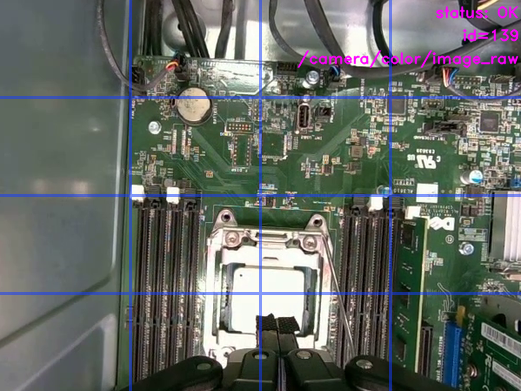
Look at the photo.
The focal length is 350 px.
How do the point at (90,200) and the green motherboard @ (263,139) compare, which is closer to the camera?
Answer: point at (90,200)
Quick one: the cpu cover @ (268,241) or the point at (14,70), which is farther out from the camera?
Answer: cpu cover @ (268,241)
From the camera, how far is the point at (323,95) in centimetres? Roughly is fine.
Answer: 21
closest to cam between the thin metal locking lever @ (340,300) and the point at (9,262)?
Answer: point at (9,262)
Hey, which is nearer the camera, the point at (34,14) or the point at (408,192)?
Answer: point at (34,14)
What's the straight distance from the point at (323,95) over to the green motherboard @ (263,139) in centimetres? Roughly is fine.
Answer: 5
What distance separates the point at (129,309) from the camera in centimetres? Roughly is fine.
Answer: 21
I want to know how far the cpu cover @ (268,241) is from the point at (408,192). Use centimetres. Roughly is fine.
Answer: 9
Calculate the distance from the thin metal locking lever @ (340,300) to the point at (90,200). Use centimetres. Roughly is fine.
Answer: 15
